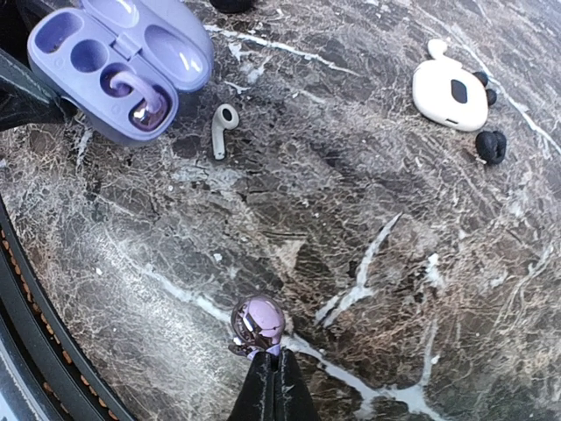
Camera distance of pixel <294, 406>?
Approximately 62 millimeters.
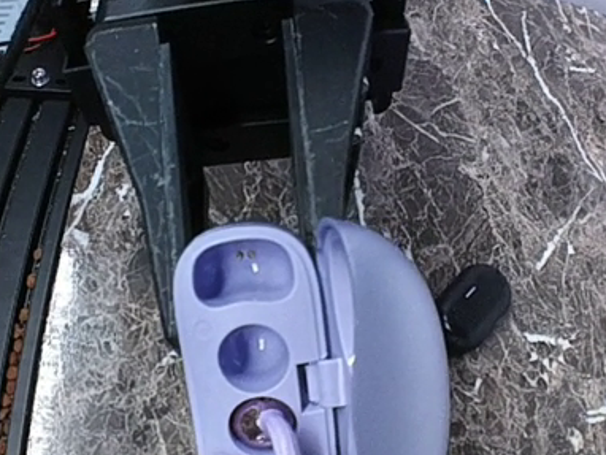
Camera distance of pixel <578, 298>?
Approximately 360 millimeters.
